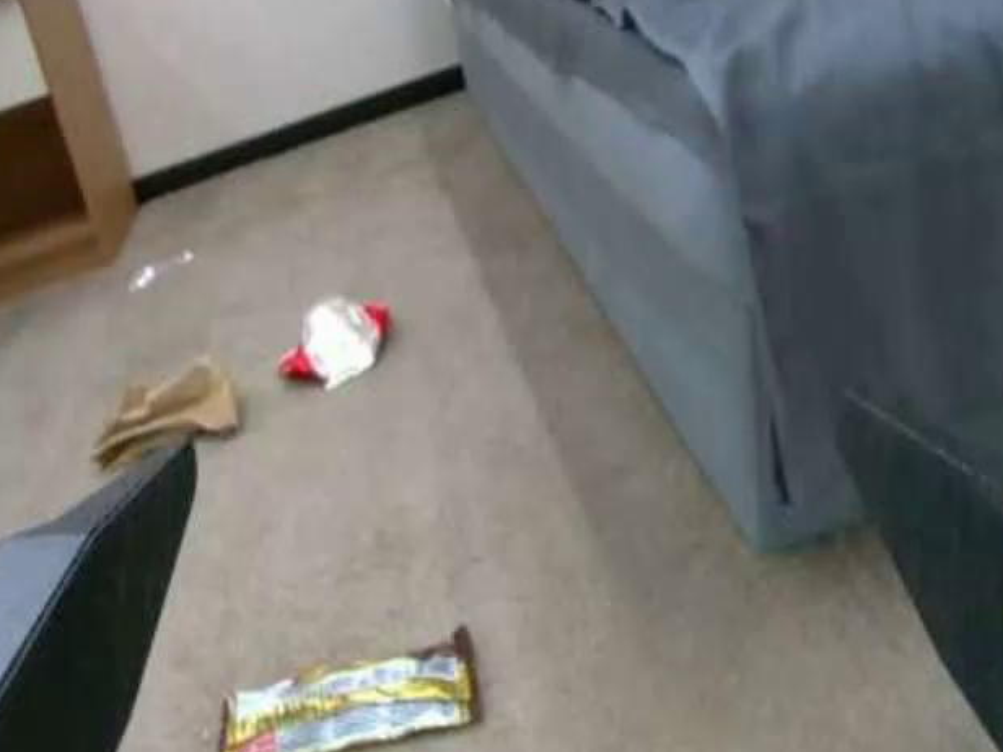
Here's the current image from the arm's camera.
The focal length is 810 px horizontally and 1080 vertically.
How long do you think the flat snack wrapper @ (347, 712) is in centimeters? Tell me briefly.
About 20 cm, I think.
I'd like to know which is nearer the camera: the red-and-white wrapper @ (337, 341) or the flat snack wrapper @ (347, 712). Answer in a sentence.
That would be the flat snack wrapper.
